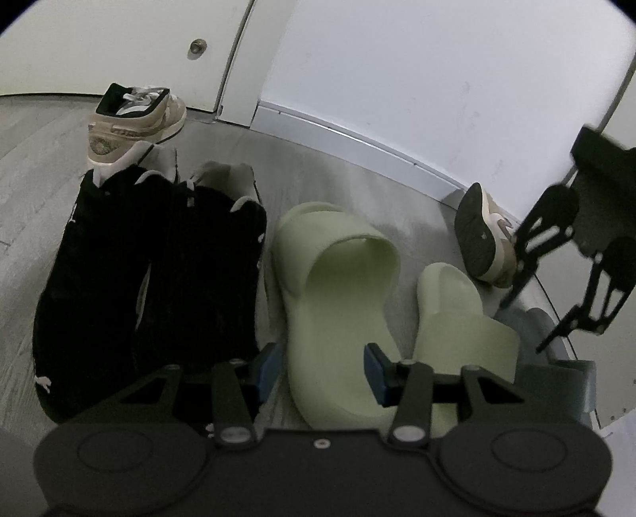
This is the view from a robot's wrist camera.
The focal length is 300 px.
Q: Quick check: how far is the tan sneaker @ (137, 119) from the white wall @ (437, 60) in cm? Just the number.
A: 48.8
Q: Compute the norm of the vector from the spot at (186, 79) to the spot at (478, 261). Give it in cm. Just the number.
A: 59.4
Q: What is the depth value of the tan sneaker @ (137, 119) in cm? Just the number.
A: 25.2
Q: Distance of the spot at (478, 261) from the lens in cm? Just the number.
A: 42.8
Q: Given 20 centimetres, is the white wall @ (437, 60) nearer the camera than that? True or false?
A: False
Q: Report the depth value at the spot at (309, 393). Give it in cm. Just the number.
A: 21.0
